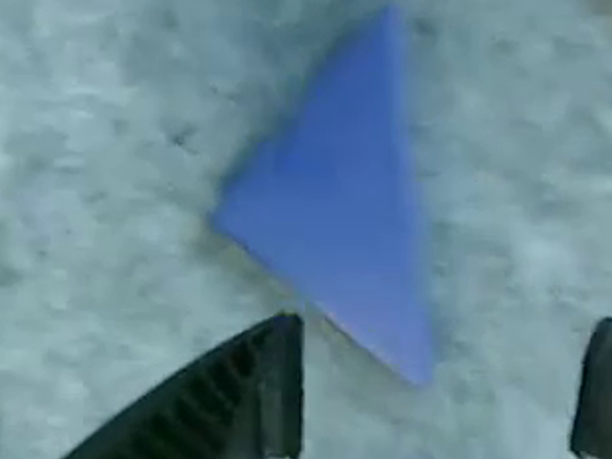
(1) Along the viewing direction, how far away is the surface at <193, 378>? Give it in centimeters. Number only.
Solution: 11.1
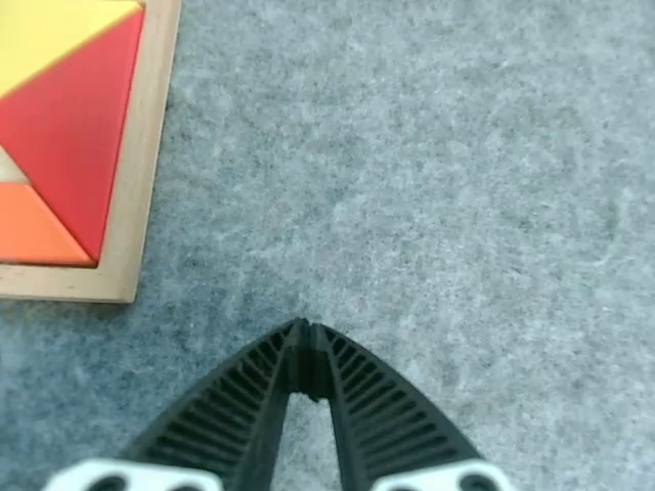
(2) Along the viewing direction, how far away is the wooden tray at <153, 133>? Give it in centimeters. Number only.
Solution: 16.0
